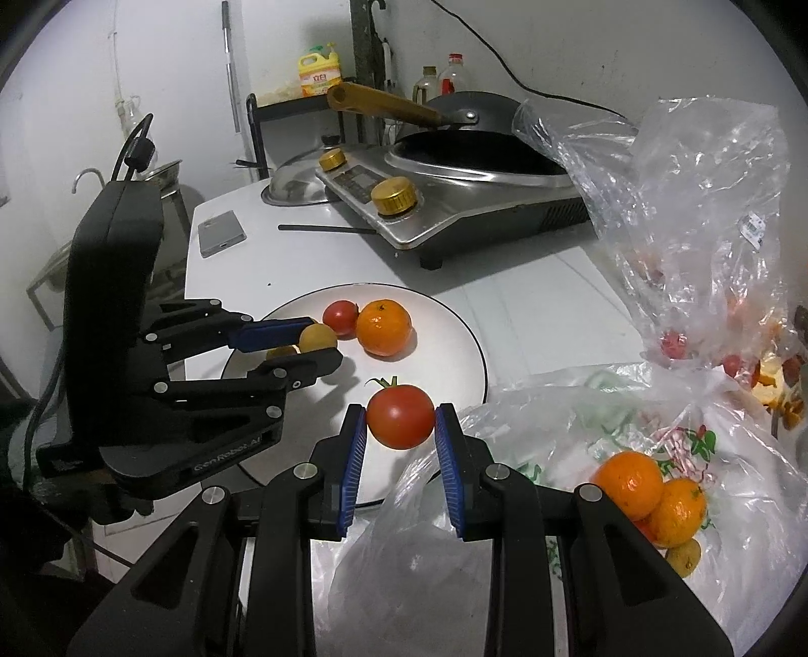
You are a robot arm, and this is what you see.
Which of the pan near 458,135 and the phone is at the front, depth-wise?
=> the pan
